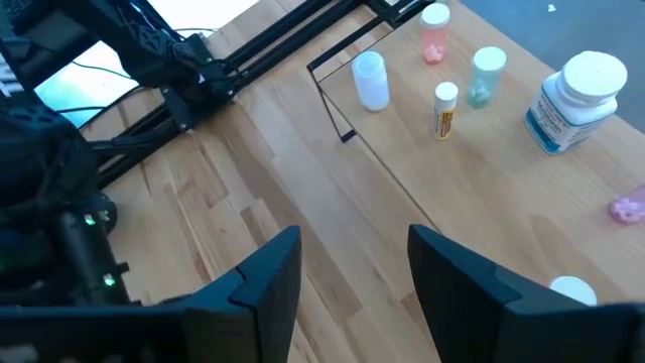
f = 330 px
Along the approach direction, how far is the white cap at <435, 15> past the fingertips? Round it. 26 centimetres
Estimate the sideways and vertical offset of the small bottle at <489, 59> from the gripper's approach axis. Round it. right by 13 centimetres and up by 6 centimetres
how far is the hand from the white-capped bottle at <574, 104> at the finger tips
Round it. 24 centimetres
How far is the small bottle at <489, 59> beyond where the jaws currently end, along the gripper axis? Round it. 21 centimetres
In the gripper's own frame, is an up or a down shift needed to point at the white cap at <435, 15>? up
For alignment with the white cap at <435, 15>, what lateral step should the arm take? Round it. right by 9 centimetres
